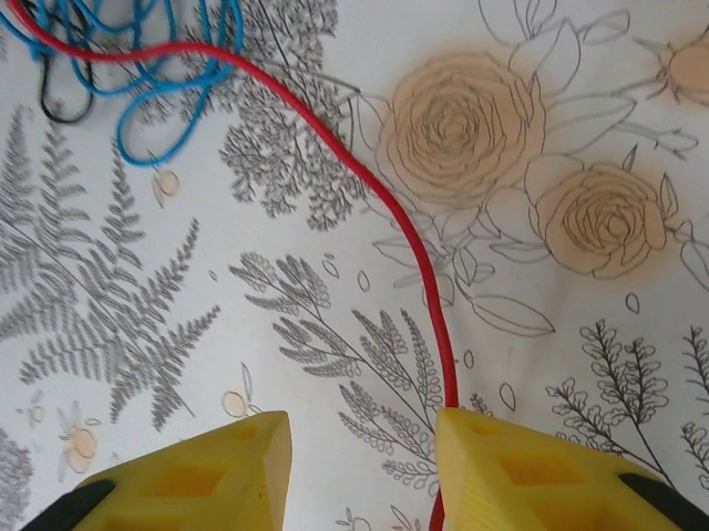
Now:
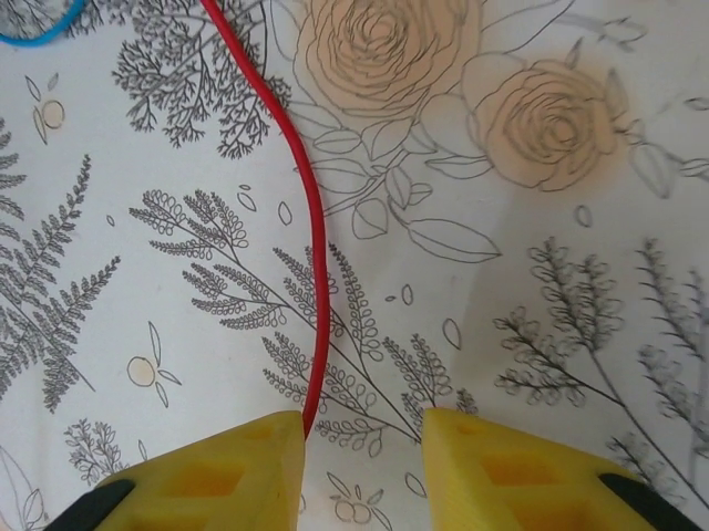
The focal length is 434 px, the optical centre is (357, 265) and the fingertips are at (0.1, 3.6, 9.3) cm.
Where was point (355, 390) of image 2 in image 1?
[419, 437]
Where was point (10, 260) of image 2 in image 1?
[129, 302]
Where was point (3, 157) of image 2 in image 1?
[129, 217]
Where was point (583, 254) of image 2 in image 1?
[631, 337]
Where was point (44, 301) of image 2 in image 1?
[156, 338]
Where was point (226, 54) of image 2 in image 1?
[317, 142]
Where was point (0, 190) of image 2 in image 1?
[125, 244]
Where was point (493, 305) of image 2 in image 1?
[546, 375]
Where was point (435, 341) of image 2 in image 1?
[492, 401]
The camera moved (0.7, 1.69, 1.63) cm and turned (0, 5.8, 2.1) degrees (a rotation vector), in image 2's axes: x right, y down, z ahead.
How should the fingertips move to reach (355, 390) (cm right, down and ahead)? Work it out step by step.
Match in image 1: (419, 437)
Lens distortion: small
Without the rotation = (419, 437) rotated by (0, -5.8, -2.1) degrees = (381, 434)
Parallax in y = 434 - 390 = 44 px
Pixels from centre = 434 - 265 = 169 px
Depth = (focal length × move down - pixels from centre × move ahead) / parallax = (434 × 1.69 - 169 × 1.63) / 44 = (733.46 - 275.47) / 44 = 457.99 / 44 = 10.4 cm
Right of the camera = (x - centre x) × depth / focal length = (355 - 357) × 10.4 / 434 = 0.0 cm
Down from the camera = (y - centre y) × depth / focal length = (390 - 265) × 10.4 / 434 = 3.0 cm
Offset = (right, down, depth) - fingertips = (0.0, 3.0, 10.4) - (0.1, 3.6, 9.3) = (-0.1, -0.6, 1.1) cm
Is that point where the fingertips would close? maybe
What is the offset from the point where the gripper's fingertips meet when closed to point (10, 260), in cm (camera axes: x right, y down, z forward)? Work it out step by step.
Match in image 1: (129, 302)
Lens distortion: small
Without the rotation = (129, 302) rotated by (0, -5.8, -2.1) degrees = (71, 314)
Parallax in x = 71 - 10 = 61 px
Pixels from centre = 71 - 357 = -286 px
Depth = (focal length × move right - pixels from centre × move ahead) / parallax = (434 × 0.7 - (-286) × 1.63) / 61 = (303.8 - (-466.18)) / 61 = 769.98 / 61 = 12.6 cm
Right of the camera = (x - centre x) × depth / focal length = (10 - 357) × 12.6 / 434 = -10.1 cm
Down from the camera = (y - centre y) × depth / focal length = (260 - 265) × 12.6 / 434 = -0.1 cm
Offset = (right, down, depth) - fingertips = (-10.1, -0.1, 12.6) - (0.1, 3.6, 9.3) = (-10.2, -3.7, 3.3) cm
Is that point where the fingertips would close? no
